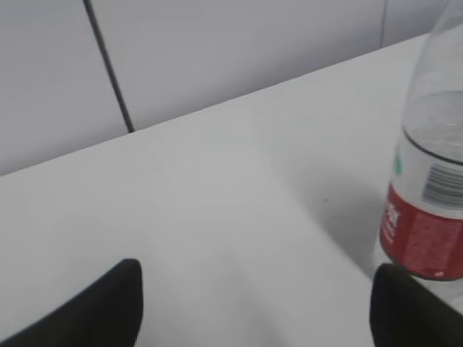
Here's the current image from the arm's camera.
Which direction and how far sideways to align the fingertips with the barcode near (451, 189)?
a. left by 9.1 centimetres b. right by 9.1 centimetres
b
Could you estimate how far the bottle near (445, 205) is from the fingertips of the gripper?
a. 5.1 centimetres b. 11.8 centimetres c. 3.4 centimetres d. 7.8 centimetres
b
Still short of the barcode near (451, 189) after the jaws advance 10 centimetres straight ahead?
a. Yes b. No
b
